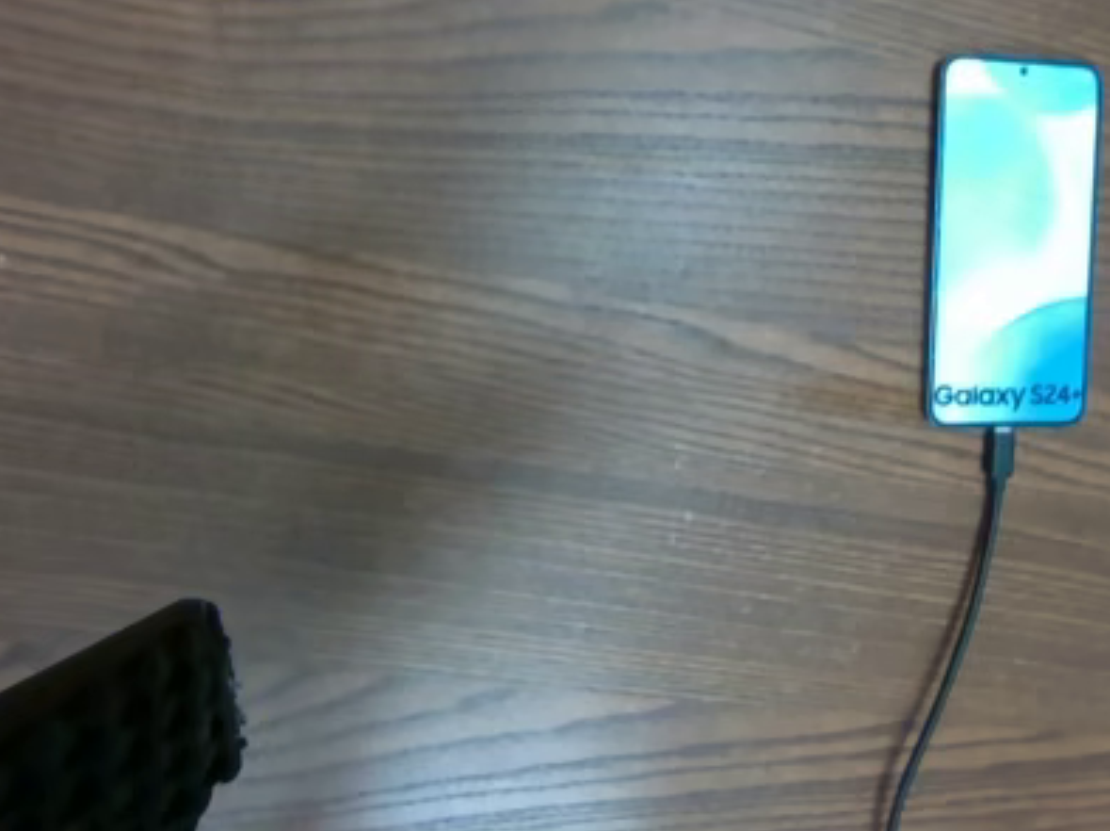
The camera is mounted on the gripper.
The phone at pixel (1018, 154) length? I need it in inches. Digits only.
6.2

